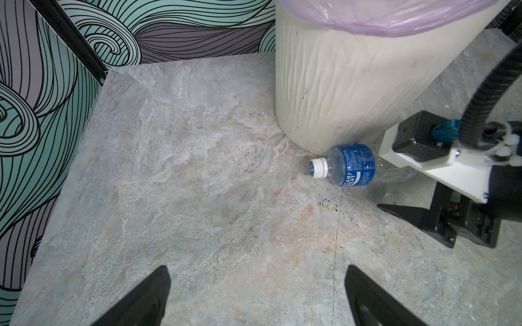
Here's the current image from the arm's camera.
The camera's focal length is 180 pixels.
the bin located at (338, 85) depth value: 219 mm.
the bin located at (338, 85) left-right relation to gripper: Right.
